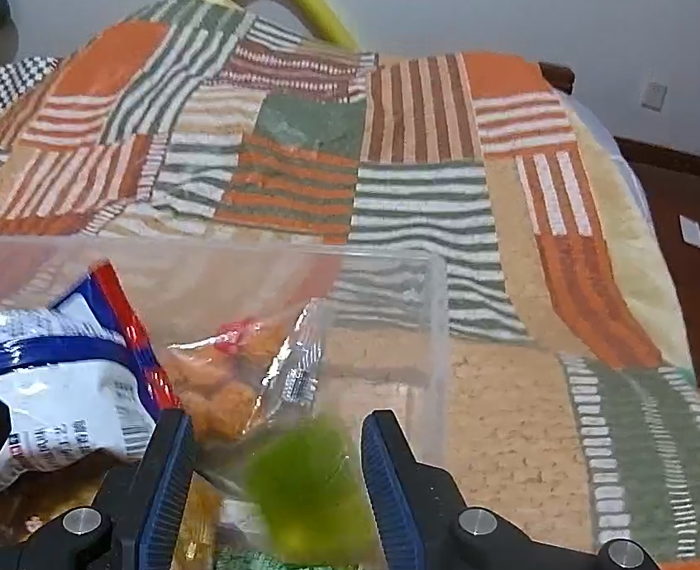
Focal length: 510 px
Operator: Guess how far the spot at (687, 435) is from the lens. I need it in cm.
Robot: 19.1
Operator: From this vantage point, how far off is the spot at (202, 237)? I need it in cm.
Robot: 40.9
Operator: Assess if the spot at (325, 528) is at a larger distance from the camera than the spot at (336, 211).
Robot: No
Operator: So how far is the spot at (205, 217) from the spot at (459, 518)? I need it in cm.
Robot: 39.0
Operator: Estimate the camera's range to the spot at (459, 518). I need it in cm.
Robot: 7.9
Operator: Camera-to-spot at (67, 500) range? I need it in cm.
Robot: 14.1
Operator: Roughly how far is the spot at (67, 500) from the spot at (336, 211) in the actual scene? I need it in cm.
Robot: 34.5
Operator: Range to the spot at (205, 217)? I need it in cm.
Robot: 42.8
